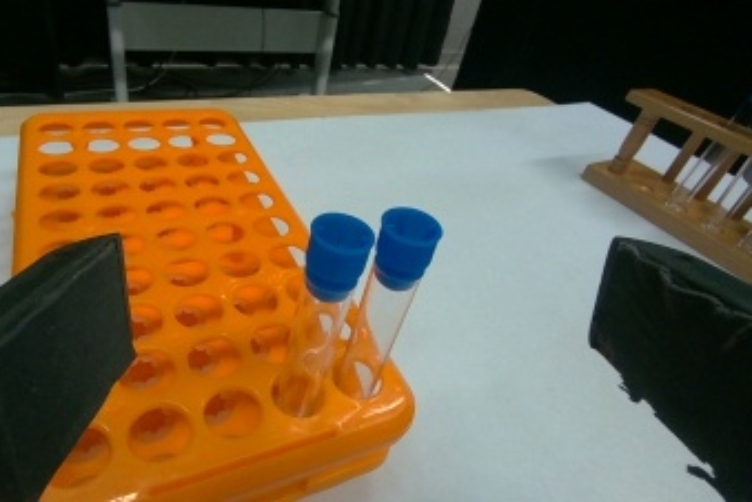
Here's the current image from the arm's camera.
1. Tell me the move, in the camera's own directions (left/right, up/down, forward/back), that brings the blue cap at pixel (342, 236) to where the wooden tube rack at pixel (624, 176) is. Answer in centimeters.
right: 27 / up: 5 / forward: 31
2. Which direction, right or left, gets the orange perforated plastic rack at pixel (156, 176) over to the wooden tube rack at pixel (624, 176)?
right
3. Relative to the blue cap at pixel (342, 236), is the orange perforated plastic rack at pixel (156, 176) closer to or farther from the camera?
farther
